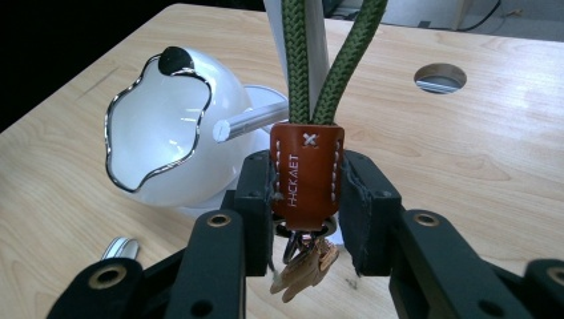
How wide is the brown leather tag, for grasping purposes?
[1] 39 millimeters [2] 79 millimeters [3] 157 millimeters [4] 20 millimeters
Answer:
4
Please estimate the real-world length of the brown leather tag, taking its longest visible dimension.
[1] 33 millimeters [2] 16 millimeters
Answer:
1
